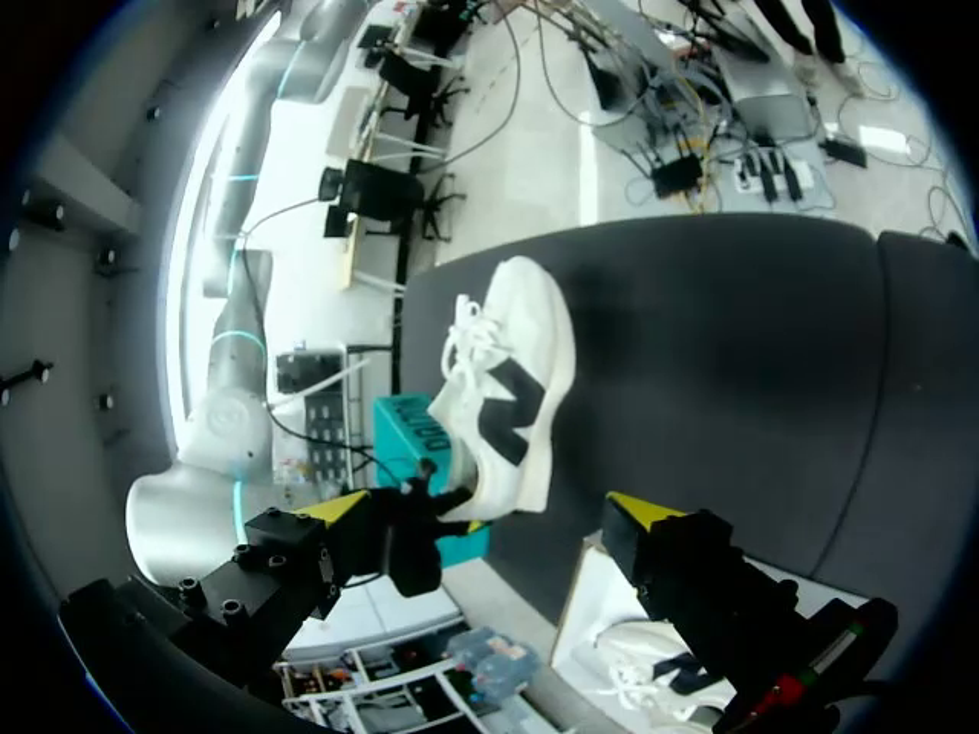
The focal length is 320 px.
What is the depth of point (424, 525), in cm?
28.7
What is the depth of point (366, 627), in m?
2.125
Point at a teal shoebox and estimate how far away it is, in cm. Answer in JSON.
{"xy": [409, 436], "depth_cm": 64.3}
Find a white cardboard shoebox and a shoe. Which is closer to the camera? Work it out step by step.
White cardboard shoebox: pixel (603, 600), depth: about 38.1 cm
Shoe: pixel (508, 355), depth: about 30.3 cm
Compare the depths: 30.3 < 38.1
Answer: shoe
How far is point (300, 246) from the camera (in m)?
2.567
